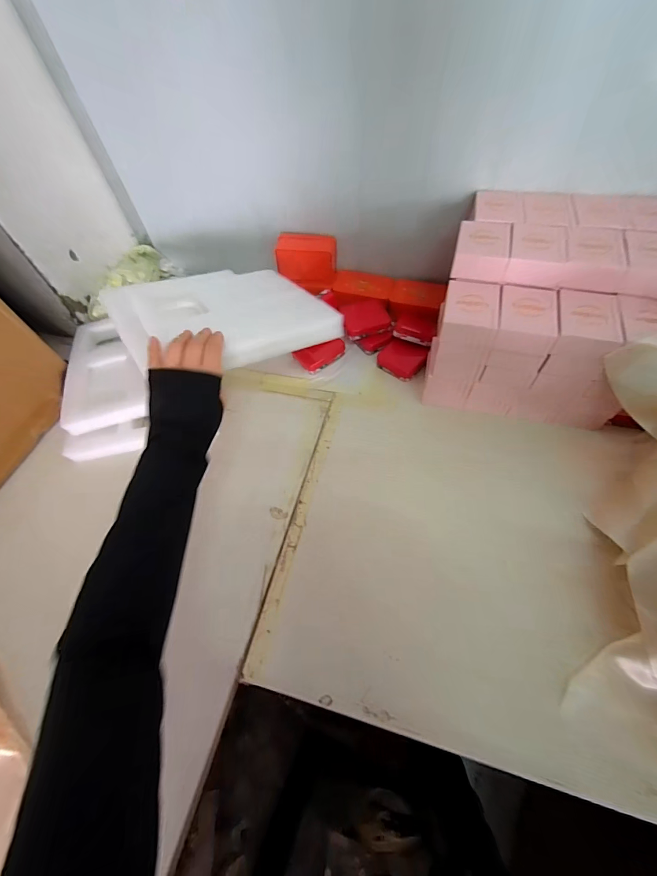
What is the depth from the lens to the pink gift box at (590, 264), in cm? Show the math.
Edge pixels: (594, 227), (594, 292)
Physical span across the view ≈ 8.4 cm
Span in pixels = 292 - 227 = 65 px
Focal length ≈ 340 px
Distance = focal length · physical span / span in pixels = 340 · 8.4 / 65 = 43.9 cm
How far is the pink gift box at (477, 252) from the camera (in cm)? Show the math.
Edge pixels: (484, 222), (478, 282)
Physical span across the view ≈ 8.3 cm
Span in pixels = √((484 - 478)² + (282 - 222)²) = 60 px
Distance = focal length · physical span / span in pixels = 340 · 8.3 / 60 = 47.0 cm
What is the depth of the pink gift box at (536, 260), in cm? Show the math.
Edge pixels: (541, 225), (533, 287)
Physical span across the view ≈ 8.5 cm
Span in pixels = √((541 - 533)² + (287 - 225)²) = 63 px
Distance = focal length · physical span / span in pixels = 340 · 8.5 / 63 = 45.9 cm
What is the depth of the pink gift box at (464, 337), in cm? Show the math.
Edge pixels: (476, 283), (450, 379)
Physical span across the view ≈ 14.1 cm
Span in pixels = √((476 - 450)² + (379 - 283)²) = 99 px
Distance = focal length · physical span / span in pixels = 340 · 14.1 / 99 = 48.4 cm
